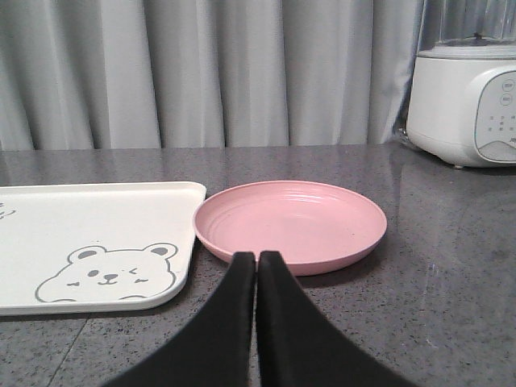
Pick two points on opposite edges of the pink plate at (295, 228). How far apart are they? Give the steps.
Actual size ≈ 18.7 cm
Edge pixels: (195, 228), (385, 228)
Apparent size = 385 - 195 = 190 px
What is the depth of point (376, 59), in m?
0.760
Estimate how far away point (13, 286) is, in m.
0.347
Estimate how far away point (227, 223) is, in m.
0.443
